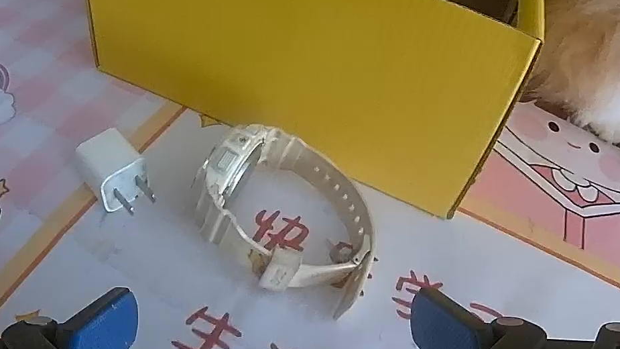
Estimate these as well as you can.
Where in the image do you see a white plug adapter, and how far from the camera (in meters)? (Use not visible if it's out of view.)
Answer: (114,176), 0.227 m
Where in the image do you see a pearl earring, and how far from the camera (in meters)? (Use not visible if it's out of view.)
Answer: not visible
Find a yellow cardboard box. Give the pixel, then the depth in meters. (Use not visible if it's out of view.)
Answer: (288,17), 0.218 m
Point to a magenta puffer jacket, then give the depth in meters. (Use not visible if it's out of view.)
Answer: not visible
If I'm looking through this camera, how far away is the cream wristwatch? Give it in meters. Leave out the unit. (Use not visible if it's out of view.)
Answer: 0.249
